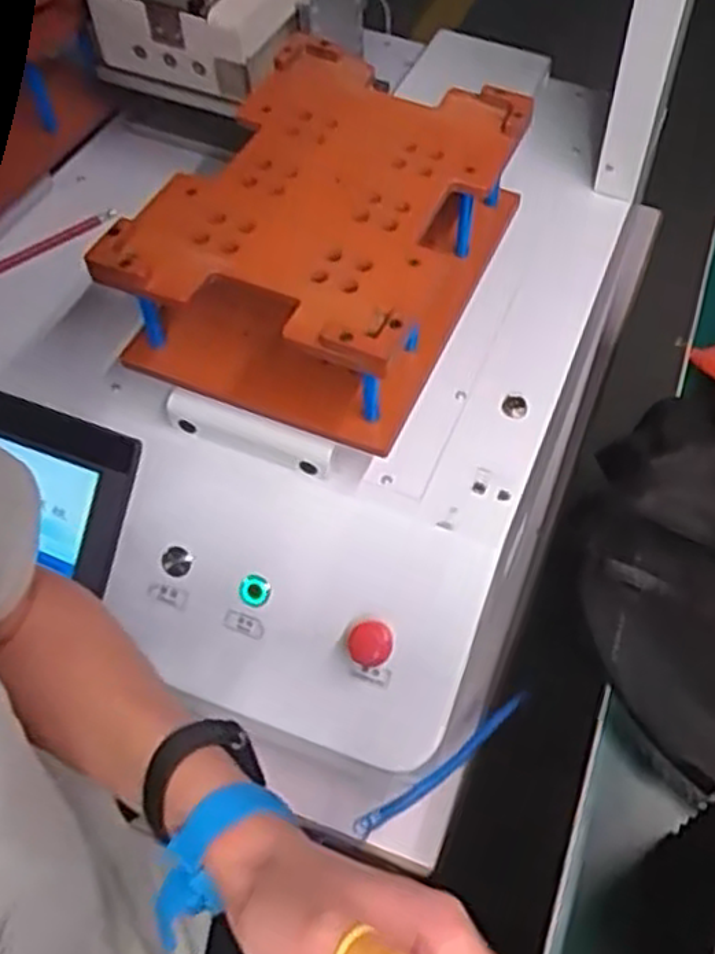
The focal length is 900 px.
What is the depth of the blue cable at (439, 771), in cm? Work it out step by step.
Endpoints: (356, 836), (526, 698)
Physical size: about 15.5 cm
Size in pixels = sqrt((526 - 356)^2 + (836 - 698)^2) = 219 px
Depth = focal length * physical size / size in pixels = 900 * 15.5 / 219 = 63.7 cm
